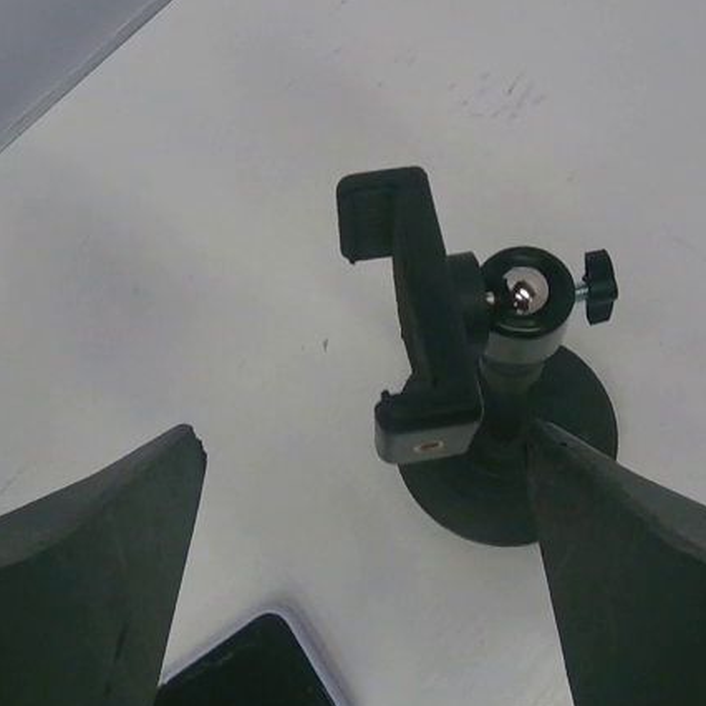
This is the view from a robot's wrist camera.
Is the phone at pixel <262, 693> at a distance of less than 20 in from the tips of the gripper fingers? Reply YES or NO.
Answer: YES
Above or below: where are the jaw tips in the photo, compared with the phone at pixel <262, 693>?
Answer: above
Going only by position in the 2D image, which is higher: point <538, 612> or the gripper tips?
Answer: the gripper tips
